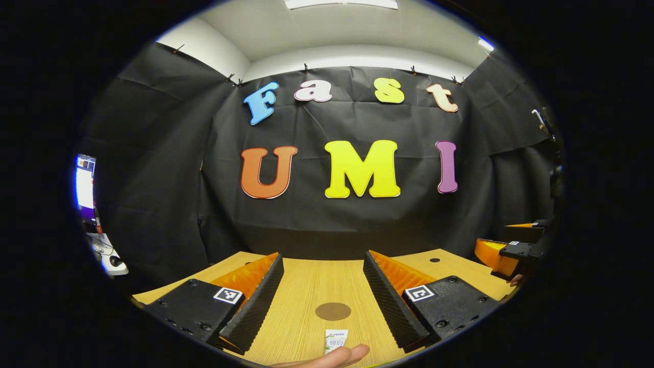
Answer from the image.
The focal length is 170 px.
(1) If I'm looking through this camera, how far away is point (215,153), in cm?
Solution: Point (215,153) sits about 66 cm away.
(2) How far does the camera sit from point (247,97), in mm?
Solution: Somewhere near 802 mm.
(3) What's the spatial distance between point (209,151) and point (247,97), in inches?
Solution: Best guess: 19 in.
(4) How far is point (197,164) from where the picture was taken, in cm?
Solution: The depth is 62 cm.
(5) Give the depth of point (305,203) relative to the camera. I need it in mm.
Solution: 714 mm.
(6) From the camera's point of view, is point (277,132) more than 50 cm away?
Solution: Yes
